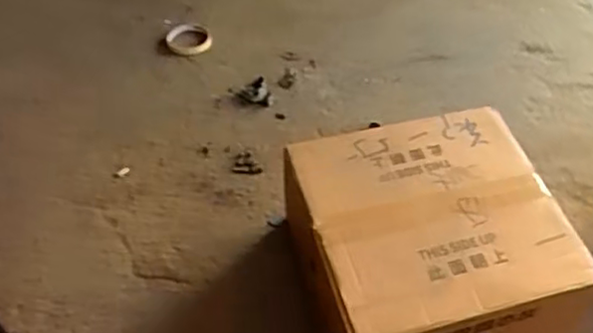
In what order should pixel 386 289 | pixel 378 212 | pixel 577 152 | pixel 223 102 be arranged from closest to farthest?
pixel 386 289 → pixel 378 212 → pixel 577 152 → pixel 223 102

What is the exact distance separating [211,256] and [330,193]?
0.247 metres

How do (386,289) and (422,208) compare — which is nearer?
(386,289)

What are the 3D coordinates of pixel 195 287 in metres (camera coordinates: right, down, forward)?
(-0.143, 0.174, 1.008)

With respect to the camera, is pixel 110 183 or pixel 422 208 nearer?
pixel 422 208

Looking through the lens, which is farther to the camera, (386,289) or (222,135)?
(222,135)

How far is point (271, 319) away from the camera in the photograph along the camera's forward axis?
0.909 meters

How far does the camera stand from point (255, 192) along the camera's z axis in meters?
1.107

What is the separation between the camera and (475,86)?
4.005 ft

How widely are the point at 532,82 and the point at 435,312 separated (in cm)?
62.4

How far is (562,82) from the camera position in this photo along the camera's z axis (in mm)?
1222

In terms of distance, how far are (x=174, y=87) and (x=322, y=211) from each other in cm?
57.4

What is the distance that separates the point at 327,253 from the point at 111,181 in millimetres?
481

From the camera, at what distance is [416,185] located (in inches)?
35.38

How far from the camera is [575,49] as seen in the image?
4.435 feet

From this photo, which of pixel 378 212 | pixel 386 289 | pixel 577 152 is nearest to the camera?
pixel 386 289

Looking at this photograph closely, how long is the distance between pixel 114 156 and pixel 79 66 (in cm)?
42.1

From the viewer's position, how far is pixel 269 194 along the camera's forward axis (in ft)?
3.581

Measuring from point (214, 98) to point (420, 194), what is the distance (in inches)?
20.74

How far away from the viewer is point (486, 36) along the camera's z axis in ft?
4.642

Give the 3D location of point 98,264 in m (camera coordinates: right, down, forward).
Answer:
(-0.291, 0.146, 1.056)

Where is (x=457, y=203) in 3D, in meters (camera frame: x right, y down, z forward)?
(0.210, 0.048, 0.872)

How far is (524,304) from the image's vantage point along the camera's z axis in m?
0.785
